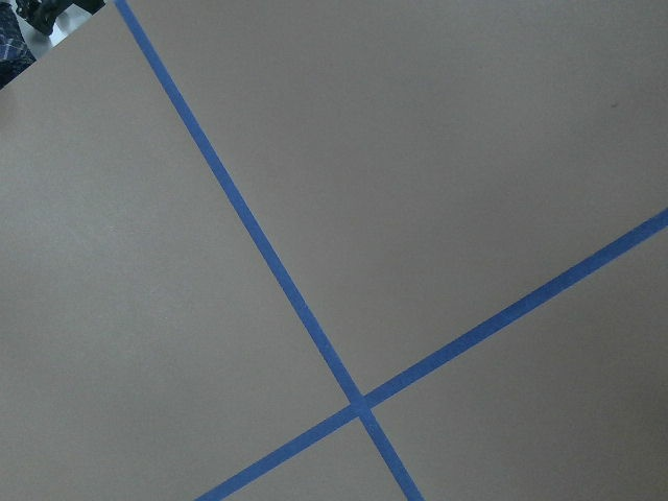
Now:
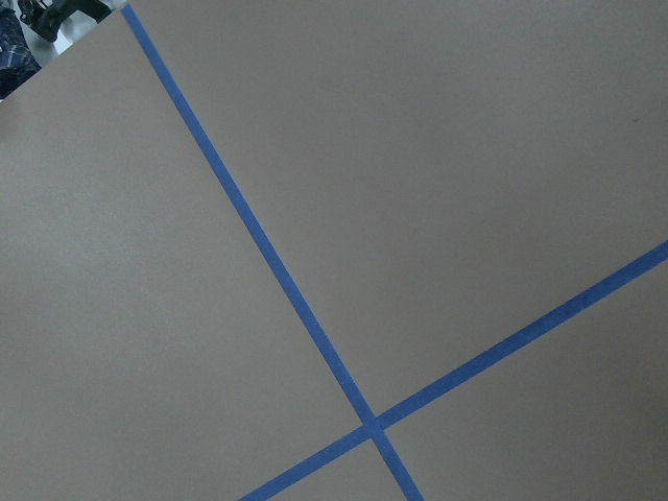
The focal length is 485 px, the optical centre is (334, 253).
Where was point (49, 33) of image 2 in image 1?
[45, 27]
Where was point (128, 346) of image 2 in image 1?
[123, 330]
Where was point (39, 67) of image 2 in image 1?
[34, 59]
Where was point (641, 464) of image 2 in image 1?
[619, 439]
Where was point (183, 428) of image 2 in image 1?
[176, 409]
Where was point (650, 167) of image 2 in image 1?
[628, 151]
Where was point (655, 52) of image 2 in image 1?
[633, 40]
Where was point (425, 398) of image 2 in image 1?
[411, 377]
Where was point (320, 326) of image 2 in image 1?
[309, 308]
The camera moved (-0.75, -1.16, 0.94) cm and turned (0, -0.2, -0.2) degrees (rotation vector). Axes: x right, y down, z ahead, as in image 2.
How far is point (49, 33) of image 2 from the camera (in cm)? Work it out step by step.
Match in image 1: (45, 27)
Lens distortion: small
Corrected for the turn = (45, 27) rotated by (0, 0.2, 0.2) degrees = (48, 26)
Disparity in y = 26 − 33 = -7 px, too small to triangulate
Estimated depth ≈ 51.5 cm
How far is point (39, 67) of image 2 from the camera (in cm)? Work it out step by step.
Match in image 1: (34, 59)
Lens distortion: small
Corrected for the turn = (34, 59) rotated by (0, 0.2, 0.2) degrees = (37, 58)
Disparity in y = 58 − 67 = -9 px, too small to triangulate
Estimated depth ≈ 53.5 cm
